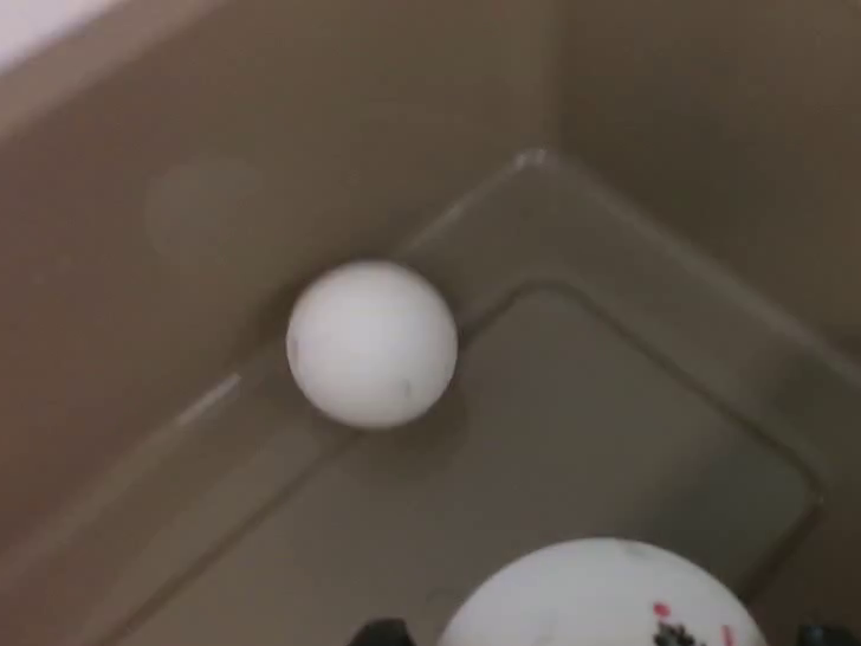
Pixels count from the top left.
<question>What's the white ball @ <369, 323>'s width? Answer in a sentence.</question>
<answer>The estimated width of the white ball @ <369, 323> is 1.6 inches.</answer>
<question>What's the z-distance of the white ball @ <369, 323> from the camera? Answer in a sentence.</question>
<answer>The white ball @ <369, 323> appears at a camera distance of 10.3 inches.</answer>
